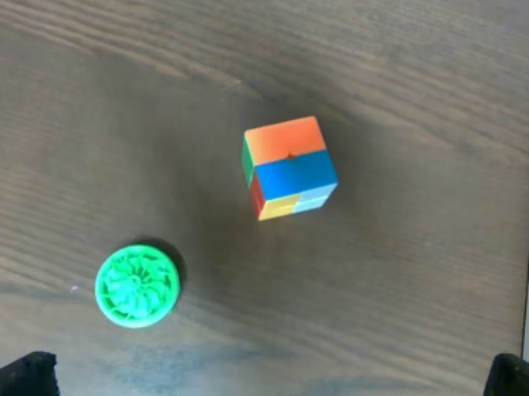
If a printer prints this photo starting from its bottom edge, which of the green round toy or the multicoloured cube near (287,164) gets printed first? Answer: the green round toy
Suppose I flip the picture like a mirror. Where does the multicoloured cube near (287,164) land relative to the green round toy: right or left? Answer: left
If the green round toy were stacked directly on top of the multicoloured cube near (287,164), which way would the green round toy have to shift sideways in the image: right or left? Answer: right
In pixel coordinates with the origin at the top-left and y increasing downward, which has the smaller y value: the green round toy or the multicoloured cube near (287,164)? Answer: the multicoloured cube
